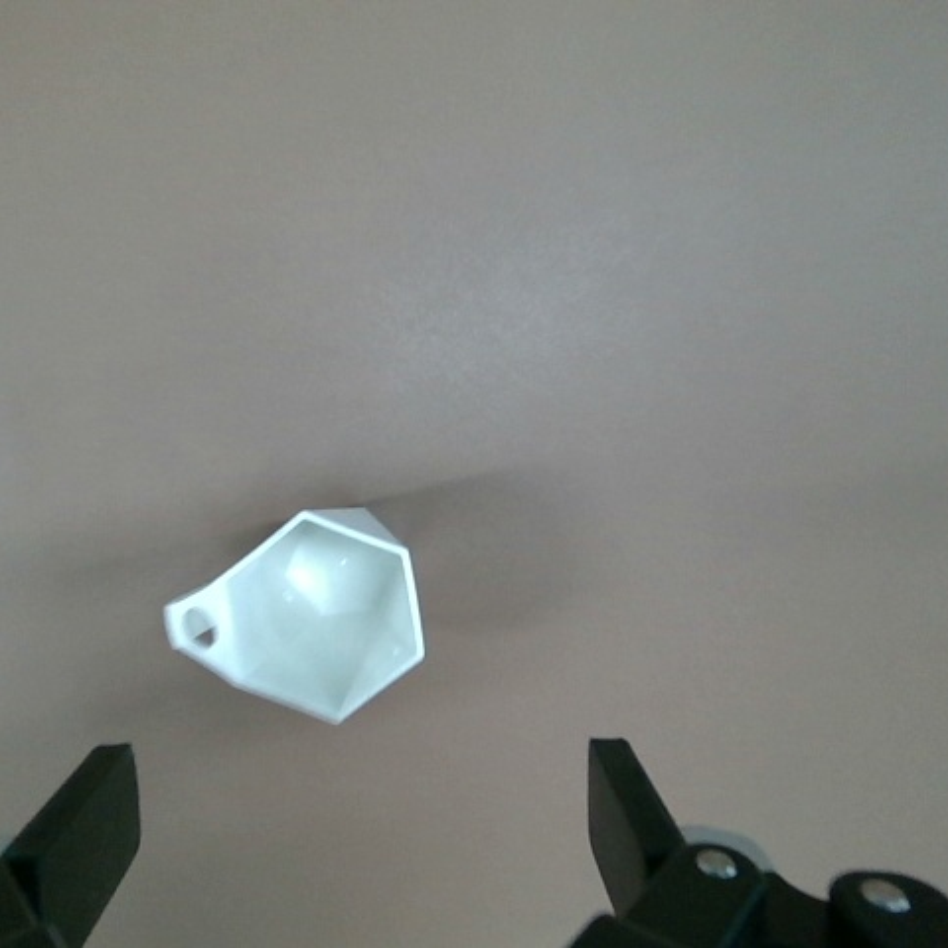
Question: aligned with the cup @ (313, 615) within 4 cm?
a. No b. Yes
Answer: a

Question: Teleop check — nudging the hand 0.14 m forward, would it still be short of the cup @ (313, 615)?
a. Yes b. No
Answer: a

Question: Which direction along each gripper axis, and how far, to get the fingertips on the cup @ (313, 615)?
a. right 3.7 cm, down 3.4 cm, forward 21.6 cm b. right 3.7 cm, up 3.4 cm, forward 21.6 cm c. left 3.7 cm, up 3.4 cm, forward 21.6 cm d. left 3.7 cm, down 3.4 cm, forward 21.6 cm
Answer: d

